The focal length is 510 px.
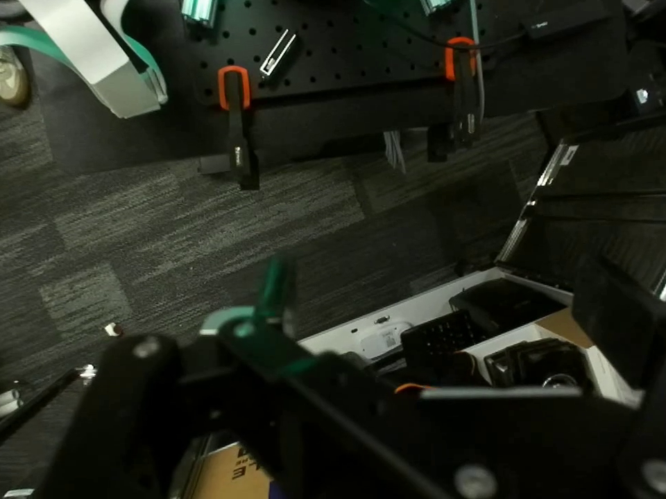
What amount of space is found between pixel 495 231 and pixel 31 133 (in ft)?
5.28

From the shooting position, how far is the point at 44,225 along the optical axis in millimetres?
1730

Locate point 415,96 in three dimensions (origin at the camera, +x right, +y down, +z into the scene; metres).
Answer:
(0.096, -0.178, 0.587)

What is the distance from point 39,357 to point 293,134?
158.9 cm

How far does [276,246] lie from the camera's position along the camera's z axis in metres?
1.80

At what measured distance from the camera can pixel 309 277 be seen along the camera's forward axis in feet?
5.94

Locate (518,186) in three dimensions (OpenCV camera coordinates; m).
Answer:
(0.680, -0.233, 1.836)

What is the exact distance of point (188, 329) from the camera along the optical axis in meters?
1.80

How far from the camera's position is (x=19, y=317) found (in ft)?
5.72

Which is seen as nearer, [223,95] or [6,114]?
[223,95]

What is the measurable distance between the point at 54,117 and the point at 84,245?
132.8cm

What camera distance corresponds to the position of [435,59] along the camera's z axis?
57.8 cm

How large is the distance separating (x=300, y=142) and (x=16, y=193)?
1512 mm

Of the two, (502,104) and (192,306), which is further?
(192,306)

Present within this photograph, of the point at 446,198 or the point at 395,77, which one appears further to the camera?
the point at 446,198

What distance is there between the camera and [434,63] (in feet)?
1.90

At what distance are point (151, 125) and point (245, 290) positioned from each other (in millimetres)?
1295

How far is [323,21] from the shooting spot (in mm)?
552

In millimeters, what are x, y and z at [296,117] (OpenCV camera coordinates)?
(-40, -148, 572)

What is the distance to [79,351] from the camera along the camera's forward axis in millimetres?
1767

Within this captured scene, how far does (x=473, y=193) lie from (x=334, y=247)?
543 millimetres
